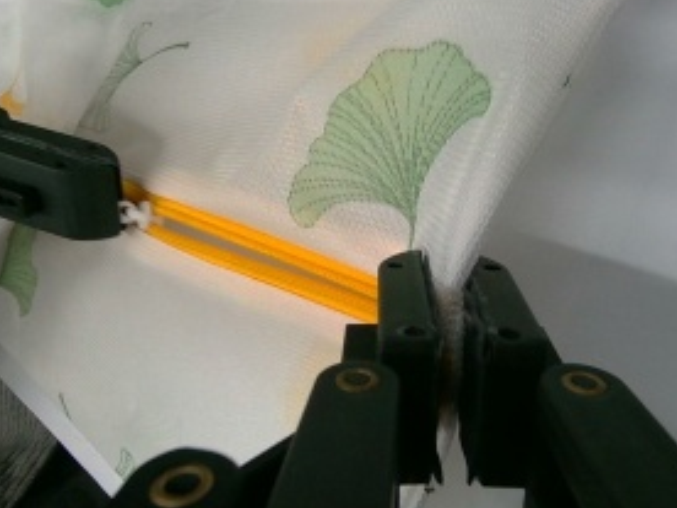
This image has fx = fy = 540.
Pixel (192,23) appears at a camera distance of 0.213 meters.
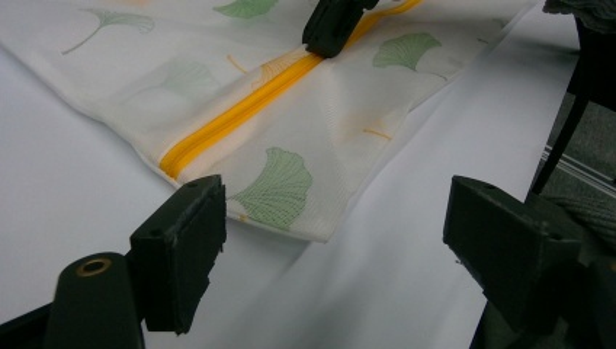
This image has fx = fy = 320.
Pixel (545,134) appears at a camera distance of 0.213 meters.
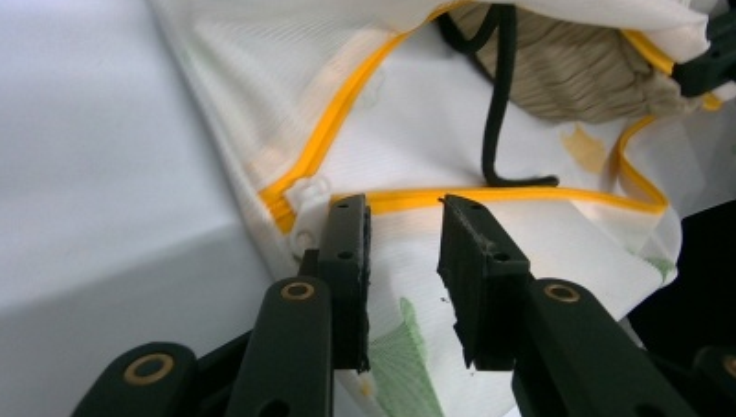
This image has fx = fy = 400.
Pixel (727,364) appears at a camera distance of 0.057 meters.
